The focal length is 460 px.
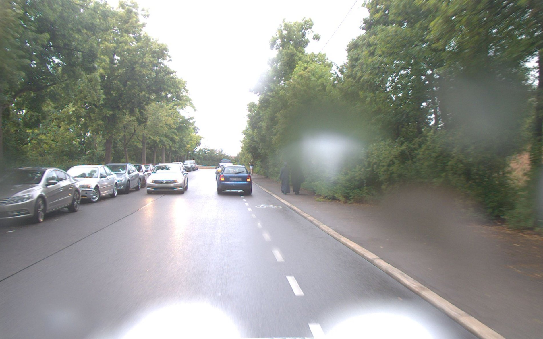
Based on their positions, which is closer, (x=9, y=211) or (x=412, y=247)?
(x=412, y=247)

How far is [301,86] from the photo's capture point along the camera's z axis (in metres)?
25.6

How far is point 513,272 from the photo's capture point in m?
6.54

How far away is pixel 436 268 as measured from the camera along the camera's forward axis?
682cm

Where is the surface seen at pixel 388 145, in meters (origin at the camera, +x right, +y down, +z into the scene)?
(3.81, -0.74, 15.04)

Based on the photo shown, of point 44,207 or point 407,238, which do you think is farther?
point 44,207

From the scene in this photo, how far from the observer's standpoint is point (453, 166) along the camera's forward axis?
13.4 meters

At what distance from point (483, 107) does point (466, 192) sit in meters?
2.36

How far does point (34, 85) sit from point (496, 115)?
53.1ft

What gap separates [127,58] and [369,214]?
2008 cm

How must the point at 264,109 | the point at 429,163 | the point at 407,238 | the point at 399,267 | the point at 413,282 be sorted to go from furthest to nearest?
the point at 264,109, the point at 429,163, the point at 407,238, the point at 399,267, the point at 413,282

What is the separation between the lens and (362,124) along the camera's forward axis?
1890cm

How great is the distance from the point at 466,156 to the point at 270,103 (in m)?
21.4

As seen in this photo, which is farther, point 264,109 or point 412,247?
point 264,109

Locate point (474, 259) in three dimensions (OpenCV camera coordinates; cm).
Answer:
(323, 136, 738)

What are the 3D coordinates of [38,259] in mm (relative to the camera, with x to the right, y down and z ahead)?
(-3636, 1349, 7267)

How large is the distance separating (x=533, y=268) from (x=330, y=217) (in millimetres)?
6669

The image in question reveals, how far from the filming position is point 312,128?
2306 centimetres

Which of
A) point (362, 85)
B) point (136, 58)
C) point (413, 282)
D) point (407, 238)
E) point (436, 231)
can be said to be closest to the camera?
point (413, 282)

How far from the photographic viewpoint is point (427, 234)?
1013cm

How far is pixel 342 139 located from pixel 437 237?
1399 centimetres

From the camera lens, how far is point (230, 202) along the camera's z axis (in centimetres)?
1868

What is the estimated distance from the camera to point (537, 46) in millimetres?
7459
